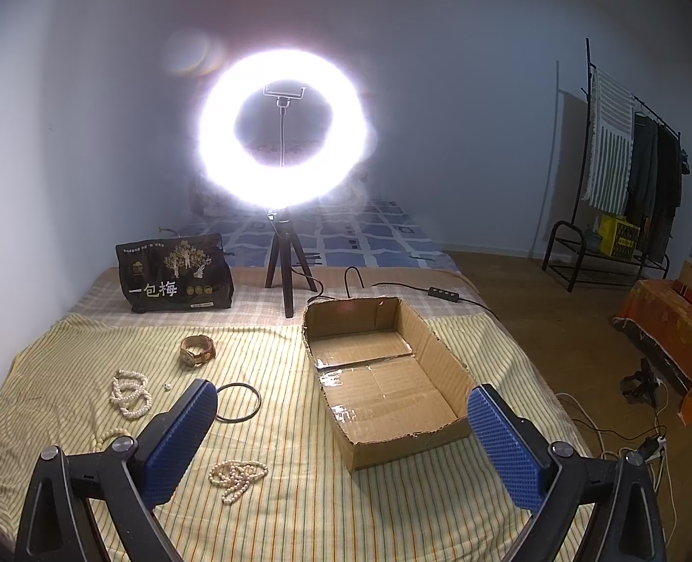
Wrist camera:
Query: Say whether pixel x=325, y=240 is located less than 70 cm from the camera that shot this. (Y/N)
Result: N
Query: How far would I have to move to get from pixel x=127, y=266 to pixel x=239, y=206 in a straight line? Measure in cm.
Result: 81.1
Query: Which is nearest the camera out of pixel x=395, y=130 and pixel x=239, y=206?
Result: pixel x=239, y=206
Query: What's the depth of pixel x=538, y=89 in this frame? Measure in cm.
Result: 145.5
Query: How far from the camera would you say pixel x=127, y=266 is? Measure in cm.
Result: 49.1
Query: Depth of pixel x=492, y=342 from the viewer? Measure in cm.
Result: 49.1
